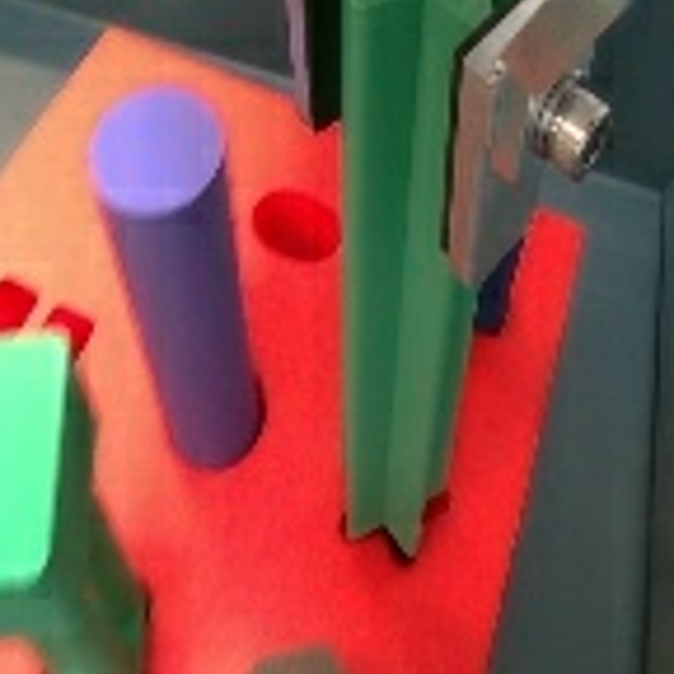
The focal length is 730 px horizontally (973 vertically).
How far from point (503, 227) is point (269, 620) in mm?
140

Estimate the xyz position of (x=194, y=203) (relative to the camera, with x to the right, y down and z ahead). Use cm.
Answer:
(-3.3, -2.4, 17.2)

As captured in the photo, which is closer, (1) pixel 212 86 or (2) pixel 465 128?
(2) pixel 465 128

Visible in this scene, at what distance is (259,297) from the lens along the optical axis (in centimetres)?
28.1

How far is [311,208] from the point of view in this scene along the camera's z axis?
30.7cm

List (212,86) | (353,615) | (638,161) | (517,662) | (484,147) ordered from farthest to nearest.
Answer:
(638,161) > (212,86) > (517,662) > (353,615) > (484,147)

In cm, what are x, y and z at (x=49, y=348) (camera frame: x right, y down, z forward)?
(-5.9, 0.2, 15.3)

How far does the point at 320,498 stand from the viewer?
248 mm

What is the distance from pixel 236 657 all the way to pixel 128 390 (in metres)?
0.082

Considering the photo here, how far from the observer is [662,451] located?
0.301 m

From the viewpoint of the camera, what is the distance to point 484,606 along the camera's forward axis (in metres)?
0.233

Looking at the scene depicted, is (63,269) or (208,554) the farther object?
(63,269)

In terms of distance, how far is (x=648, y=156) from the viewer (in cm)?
36.1

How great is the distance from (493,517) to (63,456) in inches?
5.81

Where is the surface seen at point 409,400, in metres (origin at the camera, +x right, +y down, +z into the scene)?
(0.018, 0.012, 0.183)

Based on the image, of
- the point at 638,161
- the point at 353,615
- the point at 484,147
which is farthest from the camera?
the point at 638,161

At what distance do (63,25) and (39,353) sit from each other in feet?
1.026

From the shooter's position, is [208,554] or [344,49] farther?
[208,554]

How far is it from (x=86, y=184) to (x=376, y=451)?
16.8 centimetres

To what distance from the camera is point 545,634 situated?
0.911 feet

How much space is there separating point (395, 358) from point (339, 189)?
0.447 feet

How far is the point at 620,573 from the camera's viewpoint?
287 mm

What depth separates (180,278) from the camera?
18.5 cm
